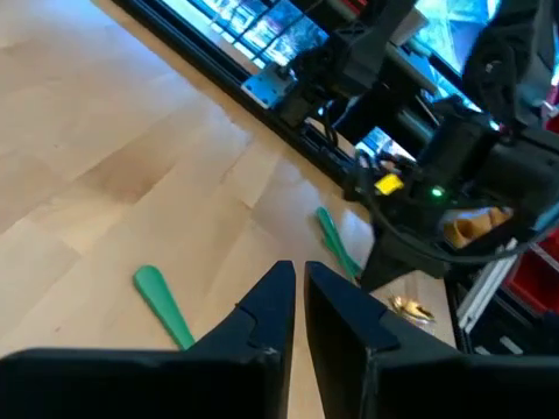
Please give distance of the surface at 149,206 from the surface at 48,126. [centimetres] A rough figure will do. -> I'd say 11 centimeters.
Which is more close to camera, the surface at 48,126 or the surface at 268,331? -> Going with the surface at 268,331.
Measure the surface at 268,331 to the surface at 501,90, straight line. [centimetres] A rough figure will do. -> The distance is about 36 centimeters.
Straight-line distance, the surface at 317,395 to the surface at 19,50? [centimetres] A rough figure will do. -> It comes to 42 centimeters.
